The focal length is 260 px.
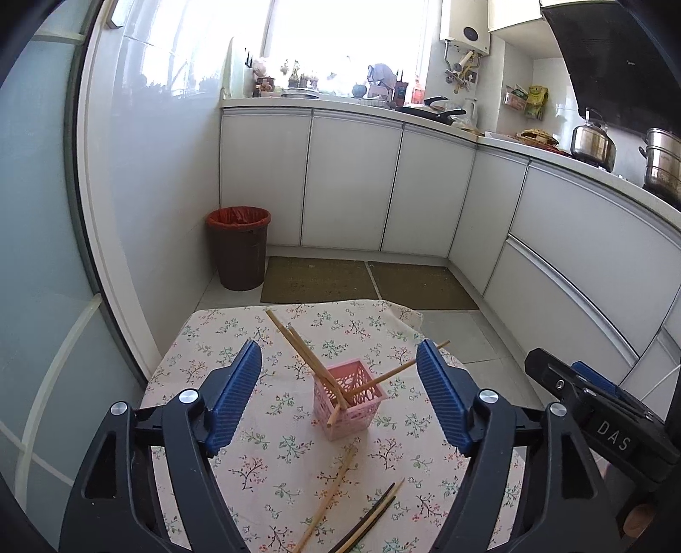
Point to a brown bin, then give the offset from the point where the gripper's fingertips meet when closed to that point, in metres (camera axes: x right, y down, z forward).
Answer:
(238, 246), offset (-0.384, -0.154, 0.807)

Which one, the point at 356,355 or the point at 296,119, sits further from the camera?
the point at 296,119

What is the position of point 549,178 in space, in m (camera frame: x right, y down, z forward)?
(0.730, -0.348, 0.651)

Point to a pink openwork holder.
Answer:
(349, 397)

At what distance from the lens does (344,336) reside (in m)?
0.533

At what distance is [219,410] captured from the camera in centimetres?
7.5

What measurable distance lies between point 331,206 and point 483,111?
125.6 cm

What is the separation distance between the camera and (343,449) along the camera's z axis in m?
0.328

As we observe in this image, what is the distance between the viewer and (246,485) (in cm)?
25.5

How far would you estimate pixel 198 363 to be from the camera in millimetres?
421

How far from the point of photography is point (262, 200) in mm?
1129

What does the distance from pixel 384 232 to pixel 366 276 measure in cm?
24.0

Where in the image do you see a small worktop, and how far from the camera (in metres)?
(212, 340), 0.474 metres

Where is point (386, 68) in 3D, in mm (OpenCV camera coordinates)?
(253, -1160, 1090)

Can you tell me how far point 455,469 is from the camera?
0.297 m

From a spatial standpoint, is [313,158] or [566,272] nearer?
[566,272]

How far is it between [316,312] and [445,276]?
3.340 ft

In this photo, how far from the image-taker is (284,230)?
4.022 feet

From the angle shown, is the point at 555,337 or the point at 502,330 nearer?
the point at 555,337

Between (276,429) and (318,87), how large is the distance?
1758 mm
